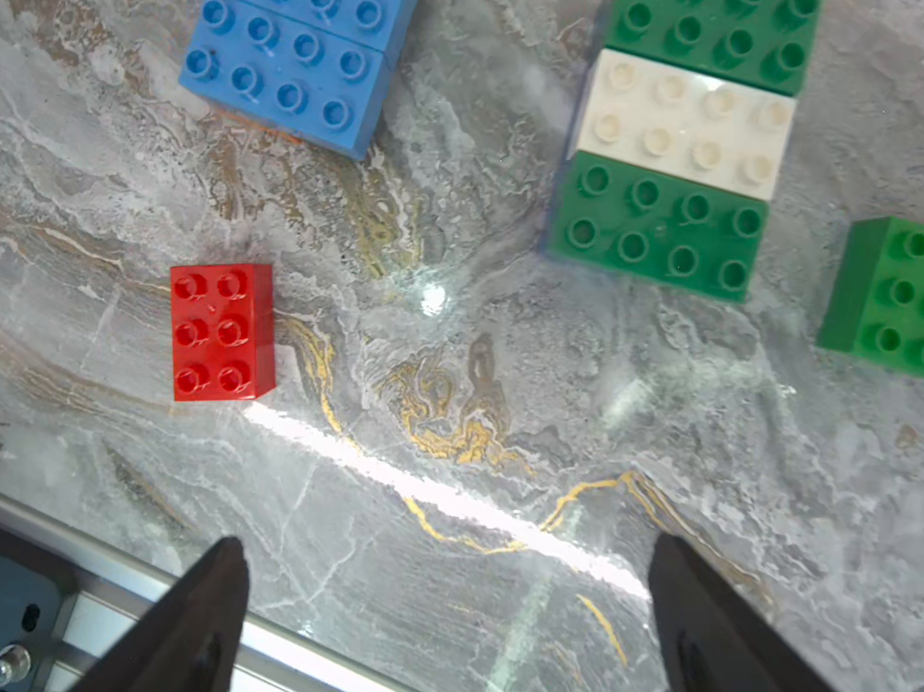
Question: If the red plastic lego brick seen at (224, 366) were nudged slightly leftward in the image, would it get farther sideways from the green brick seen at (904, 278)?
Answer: yes

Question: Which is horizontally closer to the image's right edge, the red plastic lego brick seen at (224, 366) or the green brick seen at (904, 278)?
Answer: the green brick

